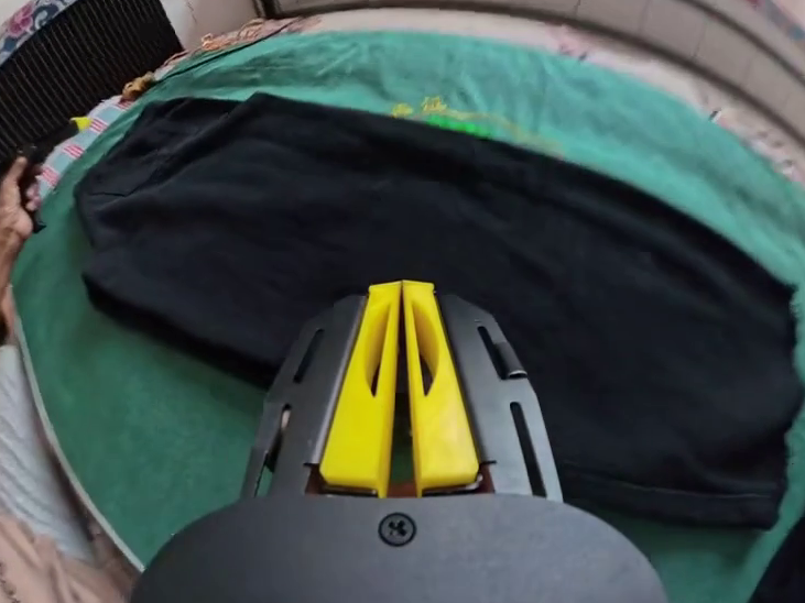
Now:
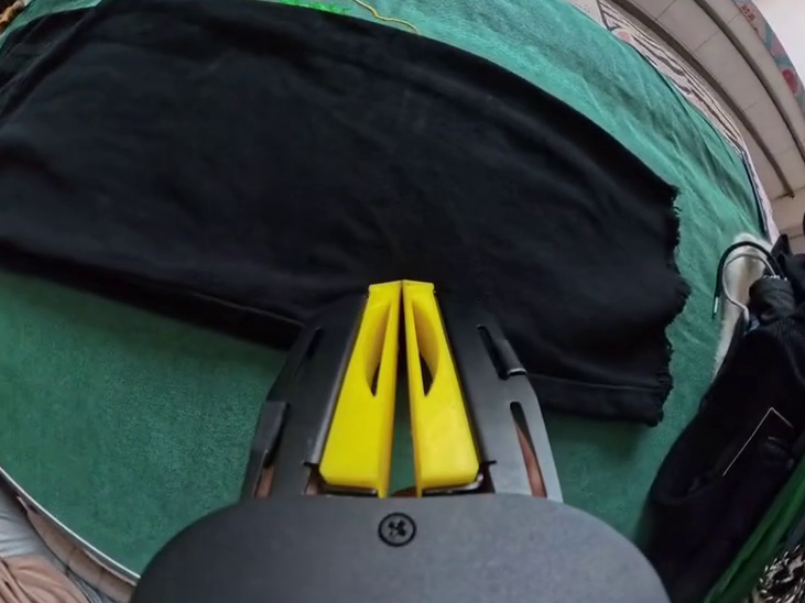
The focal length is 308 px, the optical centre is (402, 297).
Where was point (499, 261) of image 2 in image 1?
[652, 381]
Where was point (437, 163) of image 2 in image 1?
[599, 289]
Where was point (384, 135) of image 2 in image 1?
[552, 262]
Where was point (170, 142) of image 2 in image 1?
[351, 249]
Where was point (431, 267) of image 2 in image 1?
[596, 389]
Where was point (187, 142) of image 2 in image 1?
[369, 252]
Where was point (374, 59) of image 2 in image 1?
[535, 187]
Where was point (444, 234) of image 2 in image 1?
[606, 357]
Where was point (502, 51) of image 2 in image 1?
[632, 167]
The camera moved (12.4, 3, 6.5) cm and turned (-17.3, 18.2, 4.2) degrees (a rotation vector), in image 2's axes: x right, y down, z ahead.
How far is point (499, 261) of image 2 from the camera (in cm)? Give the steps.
Match in image 1: (652, 381)
Lens distortion: too large to triangulate
Depth by eye ~ 50.4 cm
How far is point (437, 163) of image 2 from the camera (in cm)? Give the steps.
Match in image 1: (599, 289)
Lens distortion: too large to triangulate
Depth by eye ~ 49.9 cm
